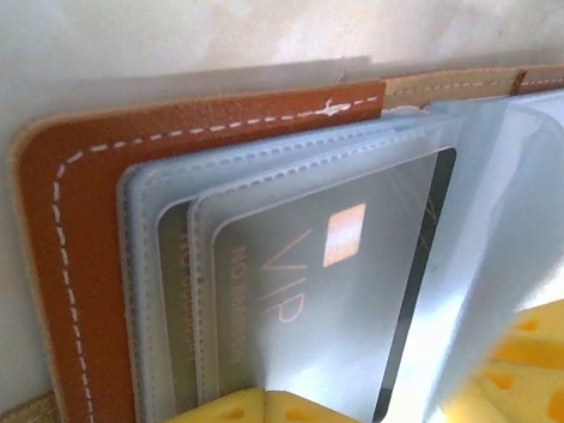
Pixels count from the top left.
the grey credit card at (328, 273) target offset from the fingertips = 1 cm right, then 3 cm up, then 0 cm forward
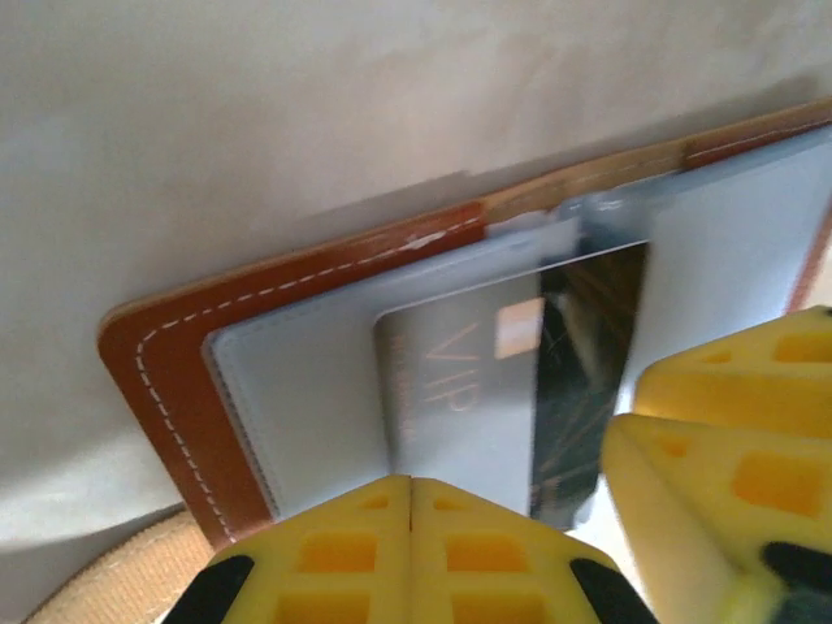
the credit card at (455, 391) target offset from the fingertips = 1 cm right, then 2 cm up, then 1 cm forward
